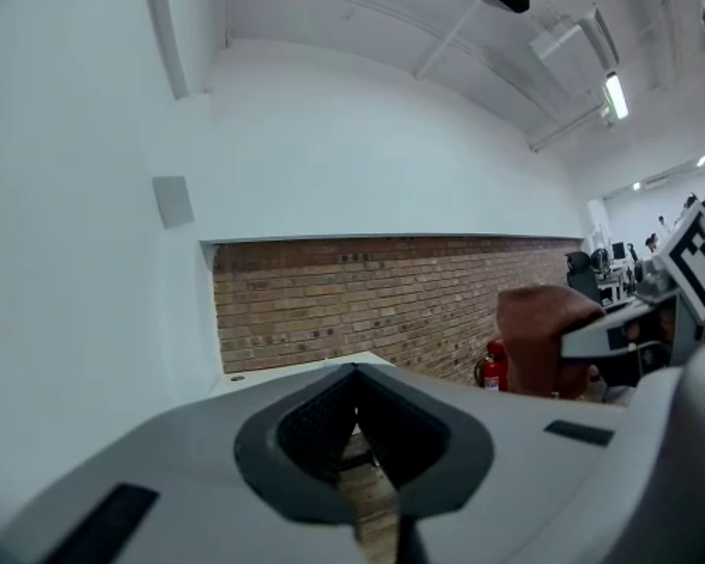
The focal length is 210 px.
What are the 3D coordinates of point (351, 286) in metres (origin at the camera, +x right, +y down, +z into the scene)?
(-0.009, 0.027, 1.297)

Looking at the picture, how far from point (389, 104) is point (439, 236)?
1185mm

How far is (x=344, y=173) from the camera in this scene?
1.187 metres

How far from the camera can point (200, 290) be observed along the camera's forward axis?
892mm

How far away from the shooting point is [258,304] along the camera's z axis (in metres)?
1.110

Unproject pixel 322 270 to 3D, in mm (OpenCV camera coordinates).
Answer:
(-174, -65, 1248)

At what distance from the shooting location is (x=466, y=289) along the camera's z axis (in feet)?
5.336

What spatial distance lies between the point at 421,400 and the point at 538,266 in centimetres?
304.9

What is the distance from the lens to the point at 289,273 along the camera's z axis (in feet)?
3.875

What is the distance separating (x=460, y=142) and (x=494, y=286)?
140.1 cm

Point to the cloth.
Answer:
[545, 343]

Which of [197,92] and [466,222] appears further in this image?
[466,222]

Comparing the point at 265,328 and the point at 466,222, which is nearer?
the point at 265,328

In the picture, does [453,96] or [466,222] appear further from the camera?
[453,96]

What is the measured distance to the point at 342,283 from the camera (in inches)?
50.45

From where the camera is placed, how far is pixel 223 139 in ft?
3.122

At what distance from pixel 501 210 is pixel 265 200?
2.037 m

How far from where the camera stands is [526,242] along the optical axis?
208.6cm
